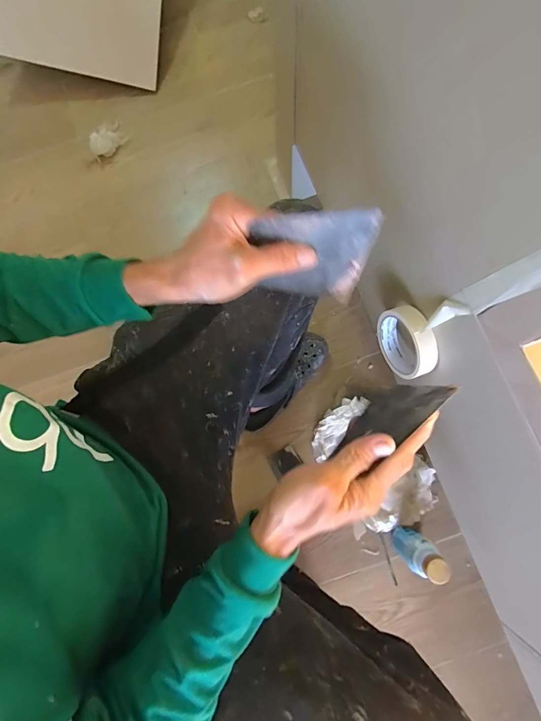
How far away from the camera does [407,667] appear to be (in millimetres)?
420

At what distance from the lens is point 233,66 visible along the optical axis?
41.27 inches

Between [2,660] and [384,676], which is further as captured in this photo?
[384,676]

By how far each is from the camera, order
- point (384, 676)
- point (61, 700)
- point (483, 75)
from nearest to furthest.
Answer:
point (61, 700) → point (384, 676) → point (483, 75)

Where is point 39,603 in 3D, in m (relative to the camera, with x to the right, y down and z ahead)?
(-0.172, 0.181, 0.284)

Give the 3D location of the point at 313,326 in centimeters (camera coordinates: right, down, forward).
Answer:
(9.9, -7.9, 87.3)

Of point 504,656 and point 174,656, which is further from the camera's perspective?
point 504,656

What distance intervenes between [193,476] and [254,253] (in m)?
0.27

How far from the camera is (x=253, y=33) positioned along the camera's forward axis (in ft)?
3.52

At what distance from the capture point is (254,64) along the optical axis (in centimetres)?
103.7

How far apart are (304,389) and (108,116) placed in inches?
34.46

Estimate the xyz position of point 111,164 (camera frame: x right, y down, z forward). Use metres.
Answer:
(-0.411, -0.505, 0.982)

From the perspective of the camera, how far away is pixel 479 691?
70.1 cm

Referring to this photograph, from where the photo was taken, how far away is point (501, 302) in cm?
31.8

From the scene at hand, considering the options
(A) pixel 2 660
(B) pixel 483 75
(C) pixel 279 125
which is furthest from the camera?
(C) pixel 279 125

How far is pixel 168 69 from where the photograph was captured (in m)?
1.04

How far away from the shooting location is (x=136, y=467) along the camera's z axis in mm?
420

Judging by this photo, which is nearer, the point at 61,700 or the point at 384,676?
the point at 61,700

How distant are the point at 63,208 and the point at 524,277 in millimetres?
1078

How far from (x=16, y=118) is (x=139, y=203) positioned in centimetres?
40.3

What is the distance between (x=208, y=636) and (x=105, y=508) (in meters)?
0.14

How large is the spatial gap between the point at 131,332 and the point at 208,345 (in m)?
0.10

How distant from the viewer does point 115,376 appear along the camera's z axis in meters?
0.45
